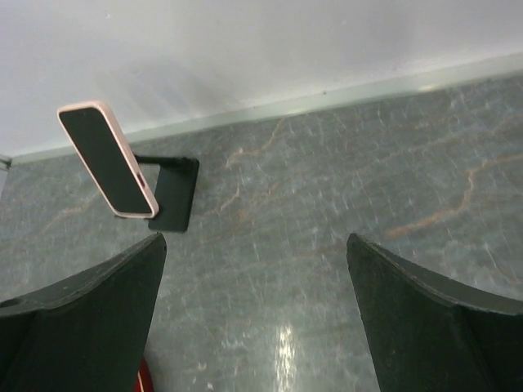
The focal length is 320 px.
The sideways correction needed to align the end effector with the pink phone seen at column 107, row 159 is 6.9 in left.
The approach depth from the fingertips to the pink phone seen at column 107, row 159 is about 7.6 in.
